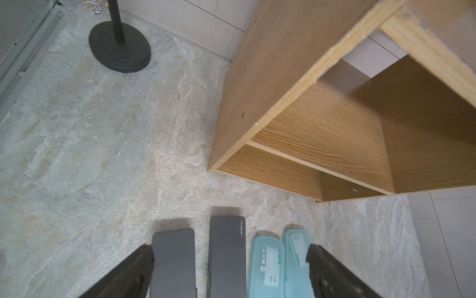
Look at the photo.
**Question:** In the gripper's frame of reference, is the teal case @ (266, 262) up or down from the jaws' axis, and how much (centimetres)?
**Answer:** It's 23.8 cm down.

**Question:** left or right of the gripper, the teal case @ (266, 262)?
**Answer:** It's right for the teal case @ (266, 262).

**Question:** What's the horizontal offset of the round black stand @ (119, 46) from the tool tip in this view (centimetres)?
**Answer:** From here, 23.0 cm to the left.

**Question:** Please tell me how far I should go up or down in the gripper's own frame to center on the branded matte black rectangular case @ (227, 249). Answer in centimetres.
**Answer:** It's 19.2 cm down.

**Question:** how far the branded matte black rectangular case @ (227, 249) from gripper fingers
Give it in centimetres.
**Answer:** Something like 23.5 cm.

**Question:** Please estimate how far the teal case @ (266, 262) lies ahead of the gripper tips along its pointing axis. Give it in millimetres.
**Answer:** 144 mm or so.

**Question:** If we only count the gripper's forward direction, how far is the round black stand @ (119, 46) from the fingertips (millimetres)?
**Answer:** About 340 mm.

